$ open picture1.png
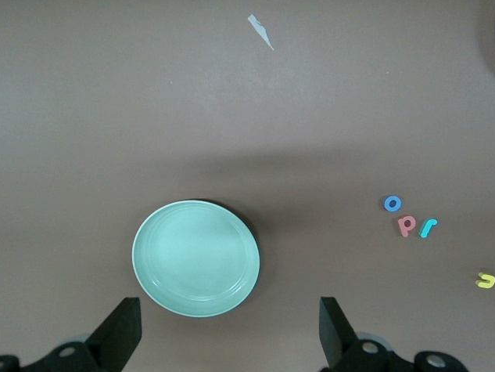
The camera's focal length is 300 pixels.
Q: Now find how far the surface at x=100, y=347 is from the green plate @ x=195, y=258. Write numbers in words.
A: fifteen inches
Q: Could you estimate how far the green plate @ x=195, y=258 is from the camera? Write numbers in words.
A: nineteen inches
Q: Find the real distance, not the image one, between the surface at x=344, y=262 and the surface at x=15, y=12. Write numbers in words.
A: twenty-three inches
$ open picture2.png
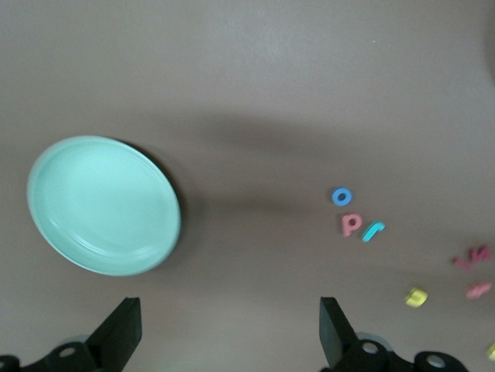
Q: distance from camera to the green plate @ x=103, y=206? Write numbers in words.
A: sixteen inches
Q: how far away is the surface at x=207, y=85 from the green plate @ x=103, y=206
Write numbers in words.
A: nine inches
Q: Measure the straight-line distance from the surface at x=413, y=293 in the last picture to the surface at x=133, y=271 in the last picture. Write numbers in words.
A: sixteen inches
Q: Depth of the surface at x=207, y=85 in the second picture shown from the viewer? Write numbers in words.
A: fourteen inches
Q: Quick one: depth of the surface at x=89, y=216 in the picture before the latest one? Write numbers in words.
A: nineteen inches
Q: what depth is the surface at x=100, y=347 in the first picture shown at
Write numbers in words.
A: four inches
